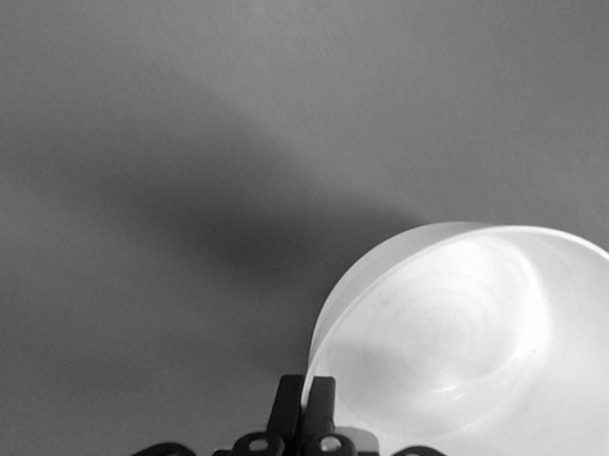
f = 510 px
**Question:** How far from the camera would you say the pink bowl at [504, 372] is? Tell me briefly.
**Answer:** The pink bowl at [504, 372] sits 198 mm from the camera.

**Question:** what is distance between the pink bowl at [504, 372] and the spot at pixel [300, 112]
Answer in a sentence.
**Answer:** In the real scene, the pink bowl at [504, 372] and the spot at pixel [300, 112] are separated by 152 mm, point to point.

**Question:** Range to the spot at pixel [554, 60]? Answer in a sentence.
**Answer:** The camera is separated from the spot at pixel [554, 60] by 256 mm.

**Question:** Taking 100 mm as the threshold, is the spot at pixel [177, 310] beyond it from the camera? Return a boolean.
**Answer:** true

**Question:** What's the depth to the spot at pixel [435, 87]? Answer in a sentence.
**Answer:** The estimated depth of the spot at pixel [435, 87] from the camera is 254 mm.

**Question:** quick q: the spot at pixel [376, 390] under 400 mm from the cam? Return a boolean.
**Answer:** true

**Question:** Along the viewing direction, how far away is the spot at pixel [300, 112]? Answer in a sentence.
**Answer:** The distance from the camera to the spot at pixel [300, 112] is 252 mm.

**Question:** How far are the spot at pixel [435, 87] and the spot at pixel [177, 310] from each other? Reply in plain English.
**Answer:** Straight-line distance, the spot at pixel [435, 87] to the spot at pixel [177, 310]: 180 mm.

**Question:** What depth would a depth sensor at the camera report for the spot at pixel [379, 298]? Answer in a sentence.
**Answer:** Judging by eye, the spot at pixel [379, 298] is 193 mm from the camera.

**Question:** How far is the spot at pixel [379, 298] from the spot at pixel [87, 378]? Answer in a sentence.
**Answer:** From the spot at pixel [379, 298] to the spot at pixel [87, 378] it is 181 mm.

